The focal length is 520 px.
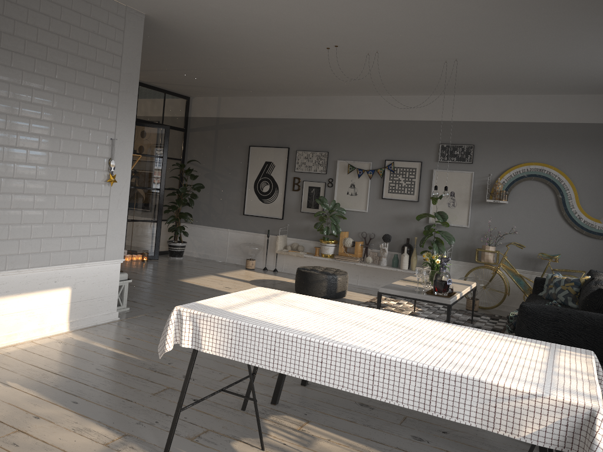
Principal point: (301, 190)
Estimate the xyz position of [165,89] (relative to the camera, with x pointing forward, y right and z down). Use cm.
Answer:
(929, -243, -181)

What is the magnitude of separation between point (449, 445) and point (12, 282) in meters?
3.41

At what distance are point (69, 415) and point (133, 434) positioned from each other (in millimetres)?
454

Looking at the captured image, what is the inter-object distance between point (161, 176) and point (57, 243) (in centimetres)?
453

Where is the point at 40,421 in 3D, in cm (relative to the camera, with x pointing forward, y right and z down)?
(292, -147, 130)

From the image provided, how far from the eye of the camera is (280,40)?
220 inches

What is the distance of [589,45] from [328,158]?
4392 millimetres

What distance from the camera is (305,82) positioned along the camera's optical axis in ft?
25.2

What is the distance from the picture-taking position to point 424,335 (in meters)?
2.48

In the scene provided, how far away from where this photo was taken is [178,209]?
32.5 ft

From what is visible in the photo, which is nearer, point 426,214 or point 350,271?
point 426,214

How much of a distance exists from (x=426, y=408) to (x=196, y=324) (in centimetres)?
114

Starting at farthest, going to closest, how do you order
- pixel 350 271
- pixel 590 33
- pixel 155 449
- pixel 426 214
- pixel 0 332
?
pixel 350 271 > pixel 426 214 > pixel 590 33 > pixel 0 332 > pixel 155 449

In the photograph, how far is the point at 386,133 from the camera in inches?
319

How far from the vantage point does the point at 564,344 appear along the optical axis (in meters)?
4.43

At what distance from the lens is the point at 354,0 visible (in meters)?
4.24

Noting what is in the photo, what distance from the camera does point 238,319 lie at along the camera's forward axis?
8.12 ft

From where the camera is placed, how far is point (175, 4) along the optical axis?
15.5ft

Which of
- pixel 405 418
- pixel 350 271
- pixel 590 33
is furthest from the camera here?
pixel 350 271

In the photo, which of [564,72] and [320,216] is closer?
[564,72]

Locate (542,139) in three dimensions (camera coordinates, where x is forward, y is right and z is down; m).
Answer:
(7.07, 3.27, -0.69)

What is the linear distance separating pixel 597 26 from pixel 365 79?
10.4ft

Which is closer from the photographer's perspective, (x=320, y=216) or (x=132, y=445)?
(x=132, y=445)
